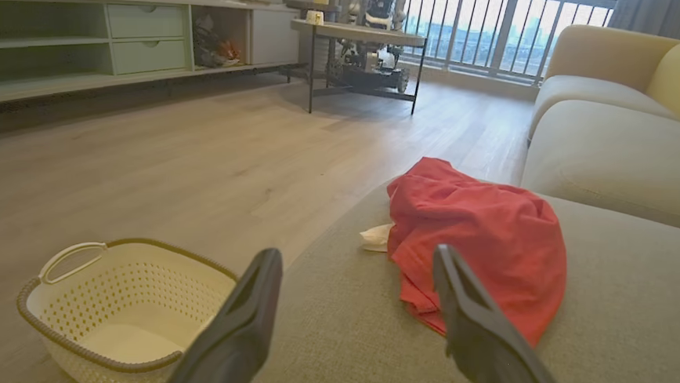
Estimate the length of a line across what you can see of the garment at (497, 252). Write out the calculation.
Physical size ≈ 15.0 cm
Opposite edges: (388, 240), (566, 261)
Size in the image = sqrt((566 - 388)^2 + (261 - 240)^2) = 179 px
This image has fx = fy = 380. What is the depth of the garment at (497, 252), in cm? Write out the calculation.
Distance = focal length * physical size / size in the image = 380 * 15.0 / 179 = 31.8 cm
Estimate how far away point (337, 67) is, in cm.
293.6
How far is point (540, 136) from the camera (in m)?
1.26
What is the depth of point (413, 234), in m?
0.33
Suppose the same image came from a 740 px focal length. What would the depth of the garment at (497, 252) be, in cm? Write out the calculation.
Distance = focal length * physical size / size in the image = 740 * 15.0 / 179 = 62.0 cm
